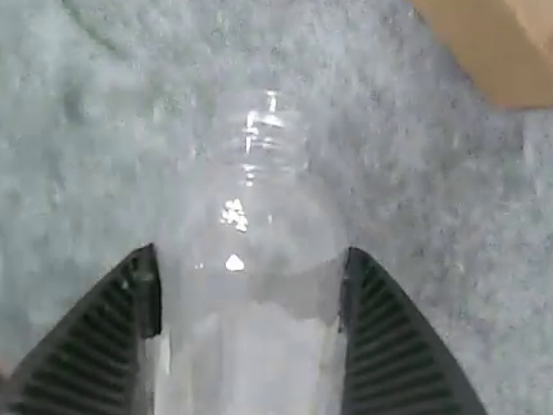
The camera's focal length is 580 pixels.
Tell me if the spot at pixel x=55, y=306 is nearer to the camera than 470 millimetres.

Yes

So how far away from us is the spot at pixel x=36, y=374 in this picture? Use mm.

91 millimetres

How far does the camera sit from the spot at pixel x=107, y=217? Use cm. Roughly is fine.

21 centimetres

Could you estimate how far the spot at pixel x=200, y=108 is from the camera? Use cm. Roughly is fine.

22 centimetres

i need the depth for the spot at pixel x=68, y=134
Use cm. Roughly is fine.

21 centimetres

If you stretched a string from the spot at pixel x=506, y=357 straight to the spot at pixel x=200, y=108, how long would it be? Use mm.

172 millimetres

